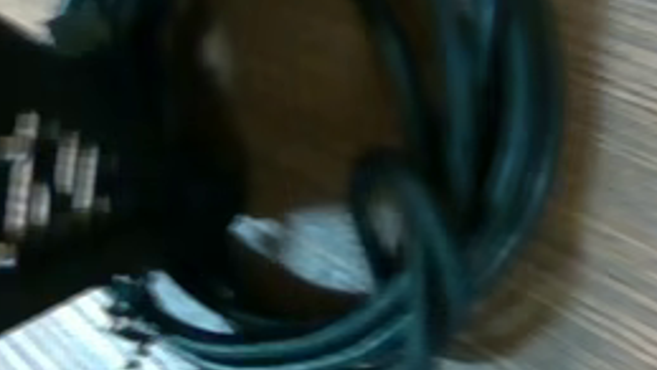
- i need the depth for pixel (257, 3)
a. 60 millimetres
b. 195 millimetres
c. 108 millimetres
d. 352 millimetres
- b. 195 millimetres
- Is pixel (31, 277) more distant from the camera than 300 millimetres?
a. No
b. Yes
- a. No
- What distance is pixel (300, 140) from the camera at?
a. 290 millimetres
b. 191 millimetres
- b. 191 millimetres
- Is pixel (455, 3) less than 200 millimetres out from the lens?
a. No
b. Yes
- b. Yes
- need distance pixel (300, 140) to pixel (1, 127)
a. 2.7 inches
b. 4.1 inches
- a. 2.7 inches
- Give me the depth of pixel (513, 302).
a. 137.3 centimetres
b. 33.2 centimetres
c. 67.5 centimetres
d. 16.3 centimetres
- d. 16.3 centimetres
